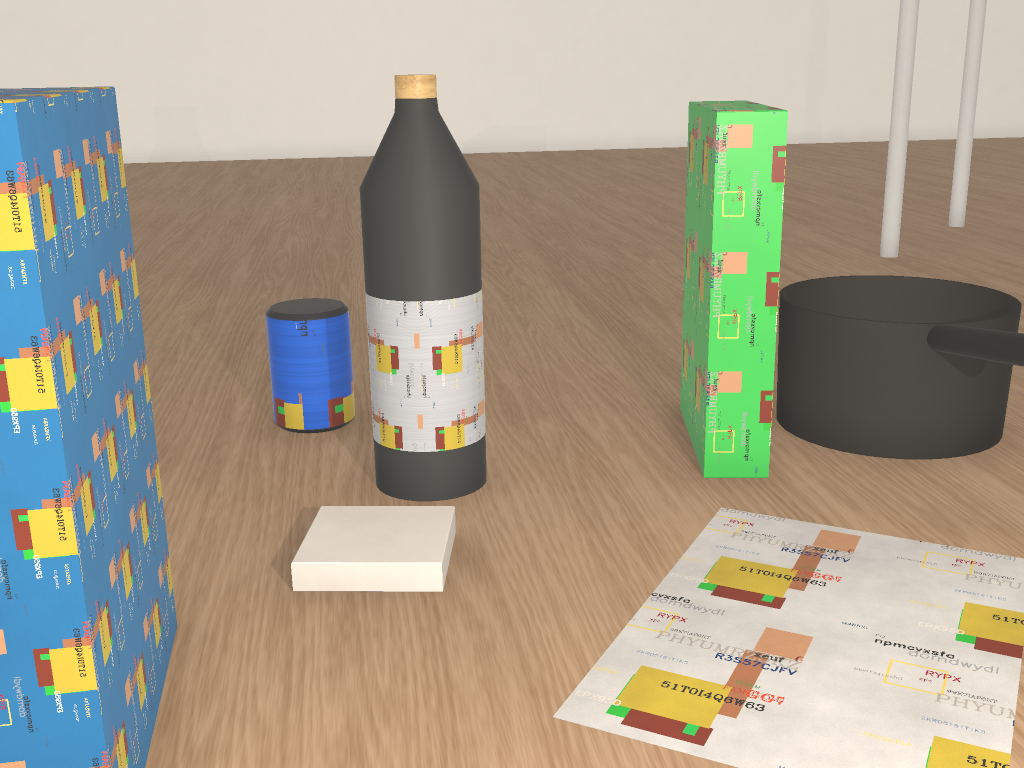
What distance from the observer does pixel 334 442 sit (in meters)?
0.965

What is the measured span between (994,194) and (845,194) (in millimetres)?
331

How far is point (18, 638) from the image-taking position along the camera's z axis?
0.424 meters

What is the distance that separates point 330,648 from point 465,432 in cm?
24.2

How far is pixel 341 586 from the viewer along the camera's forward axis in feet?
2.274

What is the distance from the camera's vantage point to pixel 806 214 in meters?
2.260

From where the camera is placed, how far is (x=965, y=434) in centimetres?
90.1

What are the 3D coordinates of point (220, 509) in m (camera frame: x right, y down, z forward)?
(-0.219, 0.094, 0.826)

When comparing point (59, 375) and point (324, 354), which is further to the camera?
point (324, 354)

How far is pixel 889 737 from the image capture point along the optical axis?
538mm

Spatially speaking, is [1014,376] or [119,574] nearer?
[119,574]

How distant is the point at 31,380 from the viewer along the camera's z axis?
1.304ft

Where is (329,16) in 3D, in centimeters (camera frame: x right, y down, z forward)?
(-60.4, -121.5, 363.3)

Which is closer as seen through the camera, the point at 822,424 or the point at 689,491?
the point at 689,491

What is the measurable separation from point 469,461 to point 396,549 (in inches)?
5.82

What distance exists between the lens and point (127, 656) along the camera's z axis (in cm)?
49.9

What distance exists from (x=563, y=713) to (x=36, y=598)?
0.266 metres
